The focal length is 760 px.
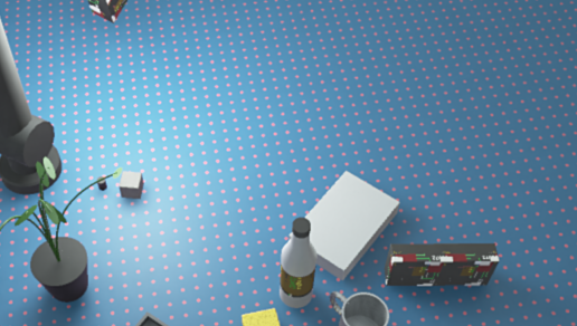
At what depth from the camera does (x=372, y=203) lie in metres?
1.480

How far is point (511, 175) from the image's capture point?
1581 mm

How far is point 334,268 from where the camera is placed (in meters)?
1.404

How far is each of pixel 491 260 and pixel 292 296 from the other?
354 millimetres

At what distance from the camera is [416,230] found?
4.894 feet

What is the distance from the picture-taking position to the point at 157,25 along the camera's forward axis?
1825 millimetres

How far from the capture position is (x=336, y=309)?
135.5 centimetres

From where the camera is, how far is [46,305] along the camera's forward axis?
136.6 cm

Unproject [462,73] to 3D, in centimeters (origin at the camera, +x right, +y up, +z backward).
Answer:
(39.1, 20.2, -175.5)

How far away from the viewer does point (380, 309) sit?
1319mm

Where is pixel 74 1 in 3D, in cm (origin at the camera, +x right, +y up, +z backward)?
(-52.7, 39.7, -186.9)
